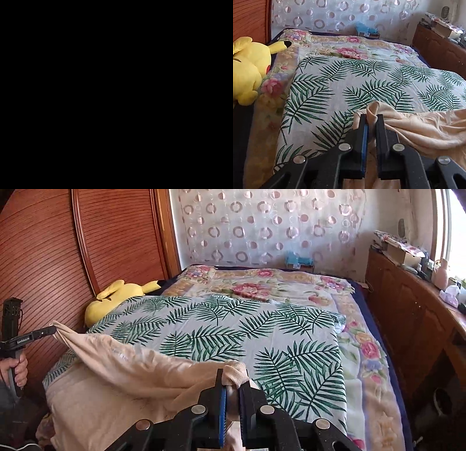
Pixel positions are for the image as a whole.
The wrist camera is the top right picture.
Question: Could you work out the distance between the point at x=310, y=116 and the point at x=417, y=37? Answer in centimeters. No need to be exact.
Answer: ~221 centimeters

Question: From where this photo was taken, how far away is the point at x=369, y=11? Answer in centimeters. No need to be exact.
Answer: Looks like 177 centimeters.

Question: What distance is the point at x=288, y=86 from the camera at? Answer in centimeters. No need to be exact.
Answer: 63 centimeters or so.

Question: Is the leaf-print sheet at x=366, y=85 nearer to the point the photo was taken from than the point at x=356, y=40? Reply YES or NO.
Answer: YES

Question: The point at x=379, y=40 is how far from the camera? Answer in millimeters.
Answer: Its depth is about 1379 millimeters.

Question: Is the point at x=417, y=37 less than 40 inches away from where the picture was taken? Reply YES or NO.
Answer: NO

